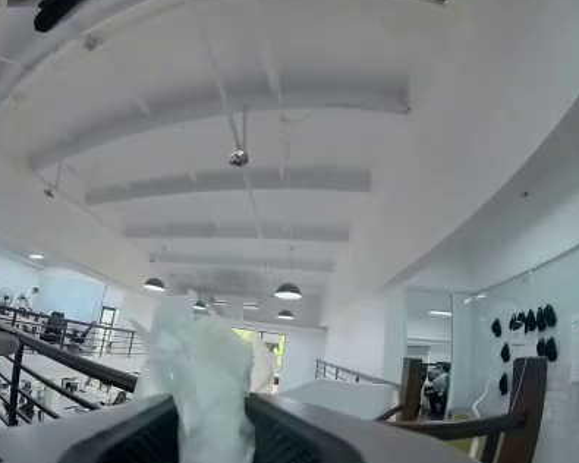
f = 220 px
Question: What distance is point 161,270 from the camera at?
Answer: 18.4 ft

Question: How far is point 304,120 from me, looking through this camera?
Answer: 8.6 ft

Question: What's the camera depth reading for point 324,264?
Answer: 19.0 ft

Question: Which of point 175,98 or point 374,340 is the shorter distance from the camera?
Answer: point 175,98

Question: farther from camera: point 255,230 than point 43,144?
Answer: yes

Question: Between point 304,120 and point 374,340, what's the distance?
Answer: 10.4 ft

